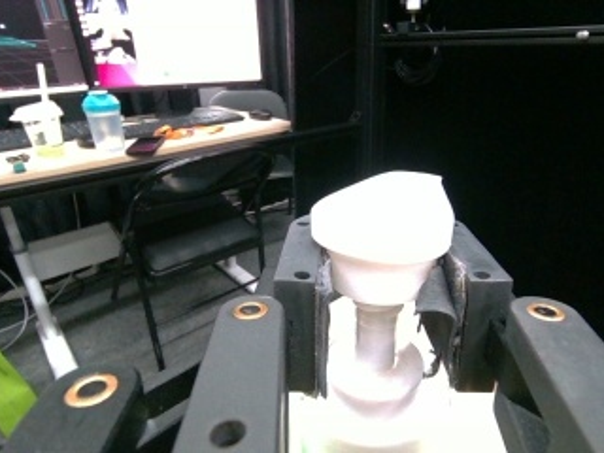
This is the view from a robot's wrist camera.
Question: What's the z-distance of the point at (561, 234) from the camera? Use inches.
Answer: about 44.7 in

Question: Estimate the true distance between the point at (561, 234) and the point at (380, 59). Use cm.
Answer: about 79.7 cm

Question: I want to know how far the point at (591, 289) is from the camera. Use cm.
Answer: about 111.3 cm

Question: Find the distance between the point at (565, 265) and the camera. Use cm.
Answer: about 115.2 cm

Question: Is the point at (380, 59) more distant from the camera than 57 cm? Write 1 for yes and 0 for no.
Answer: 1

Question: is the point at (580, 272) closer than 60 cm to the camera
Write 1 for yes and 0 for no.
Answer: 0

